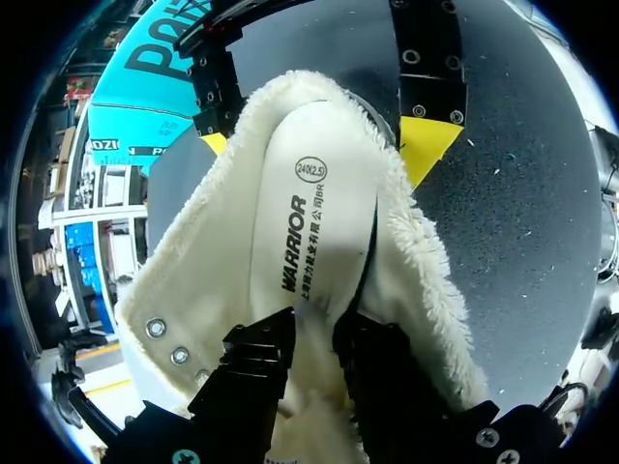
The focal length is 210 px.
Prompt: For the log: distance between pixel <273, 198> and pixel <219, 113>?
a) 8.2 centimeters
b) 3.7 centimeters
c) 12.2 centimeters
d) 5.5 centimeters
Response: d)

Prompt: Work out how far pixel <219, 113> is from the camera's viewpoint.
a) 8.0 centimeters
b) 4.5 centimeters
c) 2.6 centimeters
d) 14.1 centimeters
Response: a)

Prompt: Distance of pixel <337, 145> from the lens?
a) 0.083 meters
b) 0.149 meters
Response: a)

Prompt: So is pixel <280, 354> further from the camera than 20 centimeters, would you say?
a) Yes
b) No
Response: b)

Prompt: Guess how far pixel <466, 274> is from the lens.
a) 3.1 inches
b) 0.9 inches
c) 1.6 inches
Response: a)

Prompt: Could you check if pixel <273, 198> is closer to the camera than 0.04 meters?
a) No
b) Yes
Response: a)

